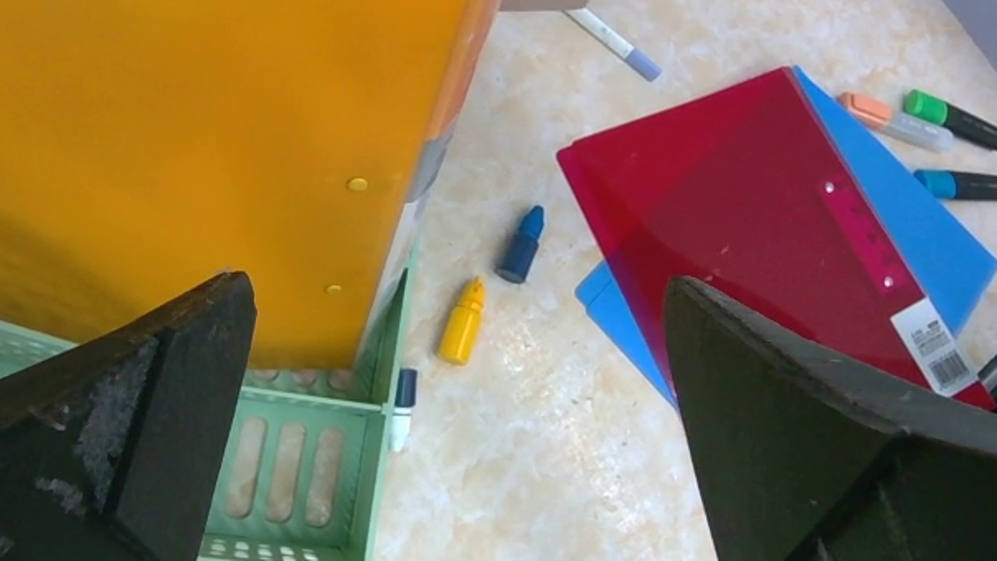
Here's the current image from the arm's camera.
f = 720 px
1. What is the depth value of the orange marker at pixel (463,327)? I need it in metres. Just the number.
0.475
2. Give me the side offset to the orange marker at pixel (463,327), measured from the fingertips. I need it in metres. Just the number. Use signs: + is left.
-0.007
